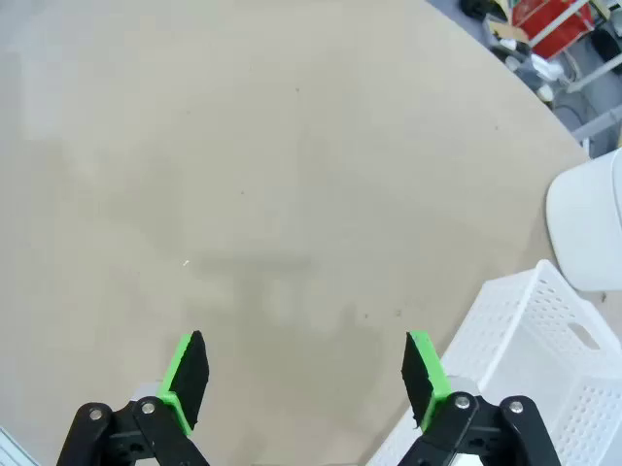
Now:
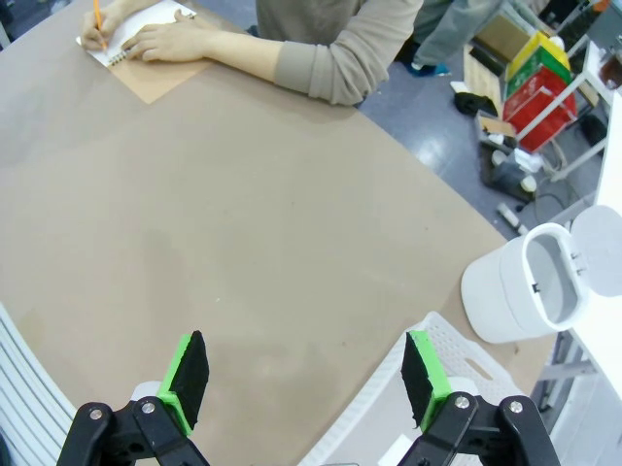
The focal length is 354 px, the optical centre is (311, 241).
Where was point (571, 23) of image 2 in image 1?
out of view
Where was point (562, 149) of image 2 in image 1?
[575, 60]
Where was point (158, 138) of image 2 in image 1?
[88, 29]
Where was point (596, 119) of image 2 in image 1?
[607, 34]
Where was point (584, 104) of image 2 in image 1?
[596, 16]
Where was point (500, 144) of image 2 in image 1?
[512, 49]
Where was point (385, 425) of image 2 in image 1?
hidden
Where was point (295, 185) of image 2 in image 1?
[300, 65]
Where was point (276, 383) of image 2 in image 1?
[298, 389]
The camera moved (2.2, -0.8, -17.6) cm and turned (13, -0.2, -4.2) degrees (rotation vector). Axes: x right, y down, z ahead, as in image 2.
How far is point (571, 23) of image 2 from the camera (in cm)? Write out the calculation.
Match in image 1: out of view, so can't triangulate
Estimated depth ≈ 202.3 cm
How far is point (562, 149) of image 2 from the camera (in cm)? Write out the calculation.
Match in image 1: (575, 60)
Lens distortion: too large to triangulate
Estimated depth ≈ 199.3 cm
